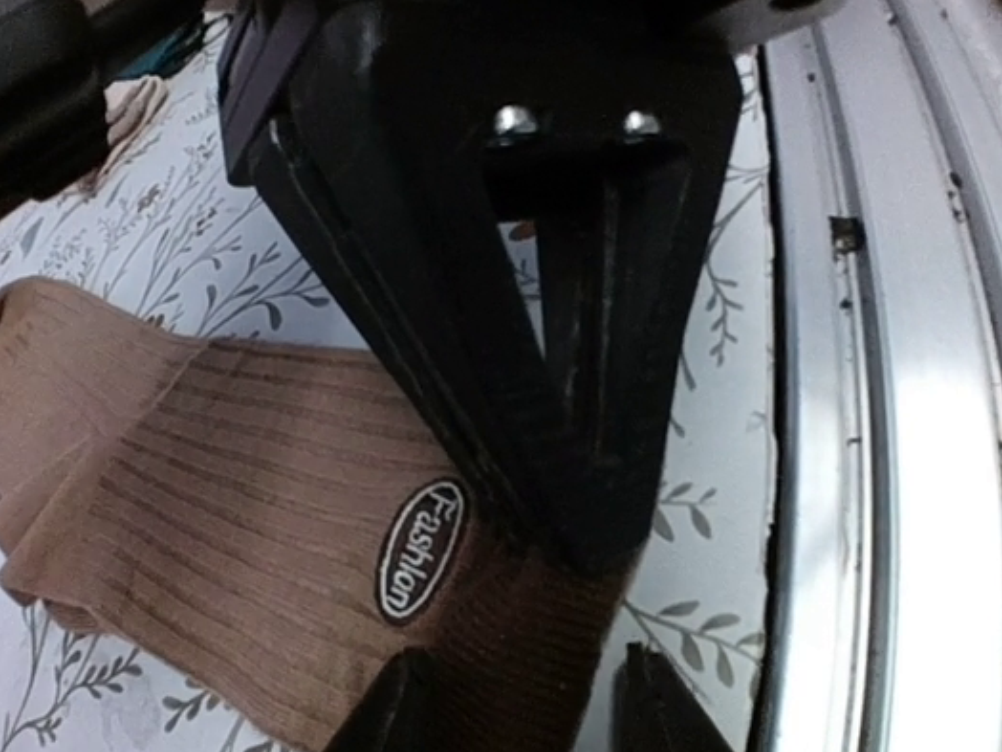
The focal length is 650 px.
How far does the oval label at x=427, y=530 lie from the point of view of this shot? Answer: 11.7 cm
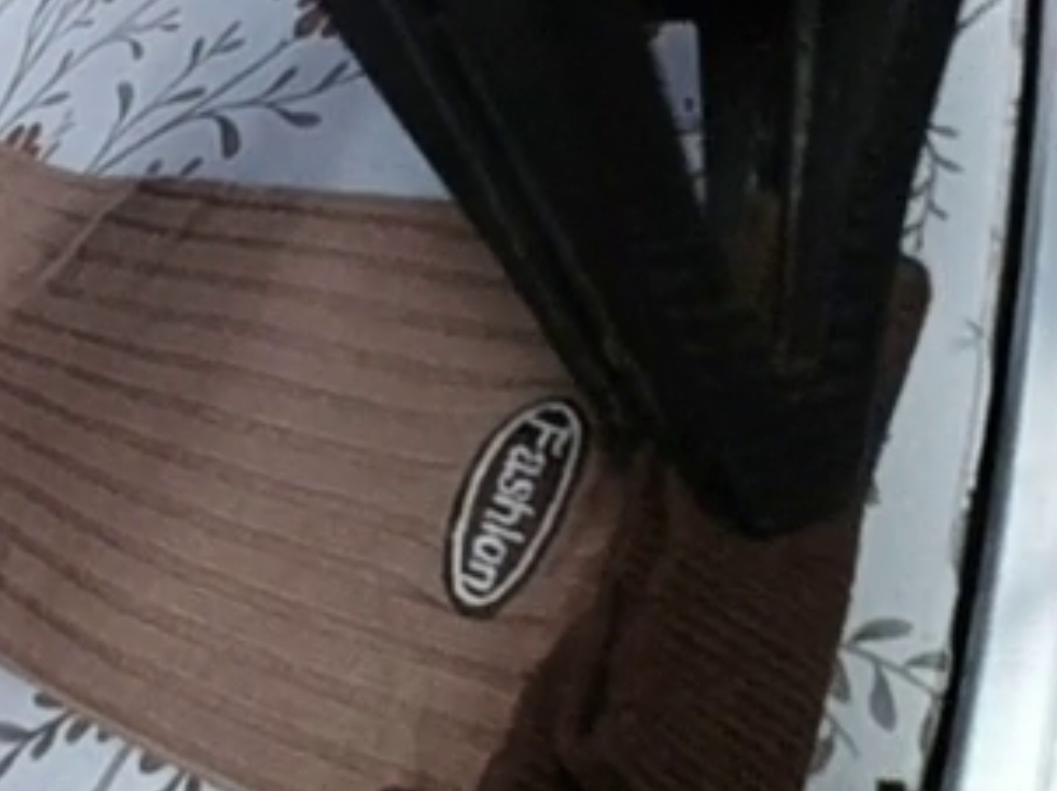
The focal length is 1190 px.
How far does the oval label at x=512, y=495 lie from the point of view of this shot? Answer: 13.4 cm
